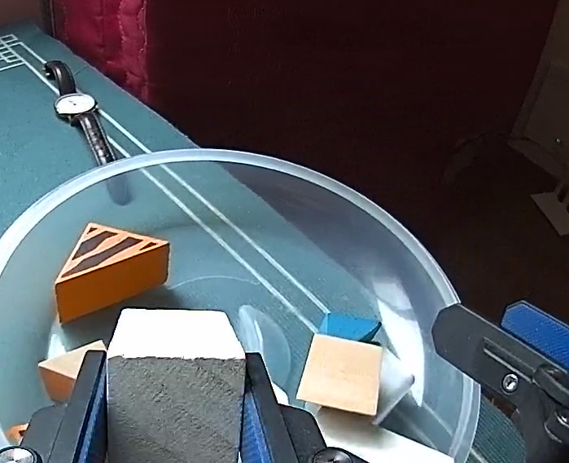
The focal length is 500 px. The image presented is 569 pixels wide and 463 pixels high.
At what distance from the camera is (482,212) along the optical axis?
1.519 meters

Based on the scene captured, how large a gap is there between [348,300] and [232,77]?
0.226m

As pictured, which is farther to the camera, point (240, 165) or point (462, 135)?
point (462, 135)

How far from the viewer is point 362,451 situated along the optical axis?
6.78 inches

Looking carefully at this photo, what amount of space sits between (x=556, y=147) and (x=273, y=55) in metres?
1.637

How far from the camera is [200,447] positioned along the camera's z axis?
0.337ft

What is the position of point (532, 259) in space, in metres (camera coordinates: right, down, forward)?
(0.776, 0.082, 1.416)

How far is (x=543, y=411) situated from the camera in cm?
10.9

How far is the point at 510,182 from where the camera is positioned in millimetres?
1701

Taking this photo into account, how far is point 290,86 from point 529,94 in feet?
5.023

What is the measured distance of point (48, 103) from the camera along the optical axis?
0.342m

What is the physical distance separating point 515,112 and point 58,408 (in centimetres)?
174.9

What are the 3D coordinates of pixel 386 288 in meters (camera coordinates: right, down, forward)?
(0.057, 0.030, 0.271)

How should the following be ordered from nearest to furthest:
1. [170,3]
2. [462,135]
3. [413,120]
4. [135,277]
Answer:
[135,277] < [170,3] < [413,120] < [462,135]

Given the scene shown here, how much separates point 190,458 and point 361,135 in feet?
1.881

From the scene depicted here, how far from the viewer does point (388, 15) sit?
528 mm

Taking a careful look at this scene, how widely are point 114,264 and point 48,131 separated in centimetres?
16.1

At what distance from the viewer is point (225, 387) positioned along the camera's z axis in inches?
4.03

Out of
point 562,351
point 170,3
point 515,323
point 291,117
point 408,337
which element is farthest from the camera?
point 291,117

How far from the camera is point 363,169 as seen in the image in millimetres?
697

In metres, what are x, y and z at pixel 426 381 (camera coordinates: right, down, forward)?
(0.072, 0.071, 0.232)

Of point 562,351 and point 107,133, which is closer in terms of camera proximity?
point 562,351

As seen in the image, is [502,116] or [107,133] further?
[502,116]
